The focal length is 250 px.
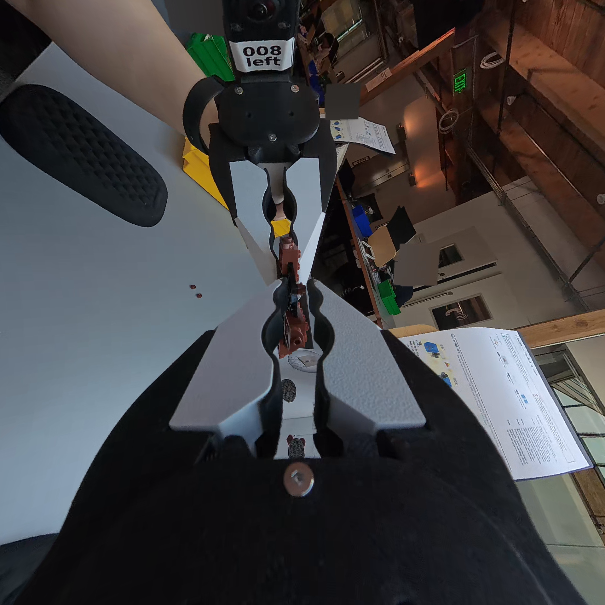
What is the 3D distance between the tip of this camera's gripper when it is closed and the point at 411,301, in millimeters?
5039

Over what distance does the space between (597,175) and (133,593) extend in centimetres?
509.1

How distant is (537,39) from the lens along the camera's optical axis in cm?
326.1

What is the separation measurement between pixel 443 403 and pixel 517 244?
18.166 ft

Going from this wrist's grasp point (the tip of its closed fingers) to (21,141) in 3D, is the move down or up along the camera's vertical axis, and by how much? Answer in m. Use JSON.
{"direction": "up", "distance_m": 0.161}

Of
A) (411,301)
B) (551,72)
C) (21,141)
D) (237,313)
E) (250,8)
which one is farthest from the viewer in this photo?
(411,301)

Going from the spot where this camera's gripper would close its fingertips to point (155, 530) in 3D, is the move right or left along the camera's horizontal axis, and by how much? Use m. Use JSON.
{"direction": "left", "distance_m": 0.024}

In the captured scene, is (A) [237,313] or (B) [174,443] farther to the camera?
(A) [237,313]

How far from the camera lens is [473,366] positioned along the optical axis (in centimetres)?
53.4

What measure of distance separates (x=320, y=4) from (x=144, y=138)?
267.81 inches

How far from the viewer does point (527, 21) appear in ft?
10.88

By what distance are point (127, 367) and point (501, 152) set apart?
255.16 inches

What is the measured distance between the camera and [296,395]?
1.474 ft

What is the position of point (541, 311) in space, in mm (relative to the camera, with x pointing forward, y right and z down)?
(3736, 3517, 137)

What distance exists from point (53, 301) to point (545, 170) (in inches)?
223.70

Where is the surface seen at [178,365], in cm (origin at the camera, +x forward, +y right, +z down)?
(8.1, -3.9, 2.0)

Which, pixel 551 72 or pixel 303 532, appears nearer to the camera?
pixel 303 532

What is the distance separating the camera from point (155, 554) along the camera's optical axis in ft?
0.14

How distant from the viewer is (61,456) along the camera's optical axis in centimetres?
23.0

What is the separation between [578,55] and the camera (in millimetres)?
2822

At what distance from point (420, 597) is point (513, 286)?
17.082 ft

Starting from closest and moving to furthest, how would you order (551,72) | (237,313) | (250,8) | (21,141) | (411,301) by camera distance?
(237,313), (250,8), (21,141), (551,72), (411,301)

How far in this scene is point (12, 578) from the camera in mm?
176

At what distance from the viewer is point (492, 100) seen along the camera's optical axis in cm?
445.7

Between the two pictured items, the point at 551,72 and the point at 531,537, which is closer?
the point at 531,537

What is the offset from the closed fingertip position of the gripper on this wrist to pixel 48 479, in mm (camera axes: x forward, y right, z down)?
(65, -217, 165)

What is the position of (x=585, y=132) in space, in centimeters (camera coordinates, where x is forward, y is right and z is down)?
(269.2, 300.3, -180.3)
